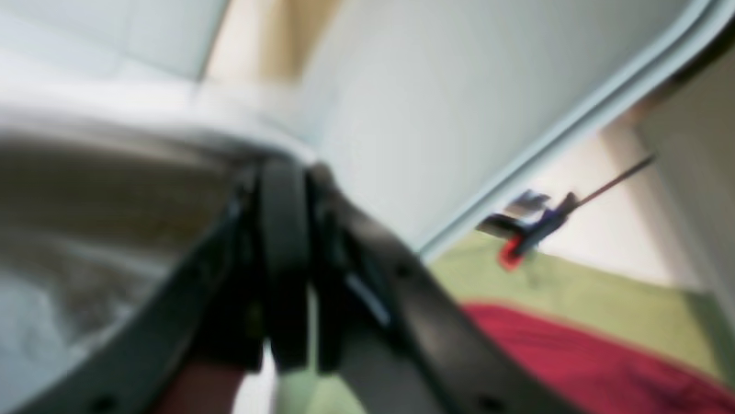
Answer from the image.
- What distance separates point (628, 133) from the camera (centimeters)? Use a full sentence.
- The depth of point (628, 133) is 135 cm.
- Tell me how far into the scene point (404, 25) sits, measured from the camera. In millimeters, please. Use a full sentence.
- From where the picture was taken, point (404, 25) is about 497 mm away.
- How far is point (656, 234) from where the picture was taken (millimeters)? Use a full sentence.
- Point (656, 234) is at a depth of 1108 mm.
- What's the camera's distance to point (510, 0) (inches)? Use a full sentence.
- In camera coordinates, point (510, 0) has a depth of 15 in.
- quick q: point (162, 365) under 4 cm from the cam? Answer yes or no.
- no
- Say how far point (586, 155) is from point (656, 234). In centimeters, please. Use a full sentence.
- A string stretched from point (586, 155) to point (656, 234) would measure 21 cm.
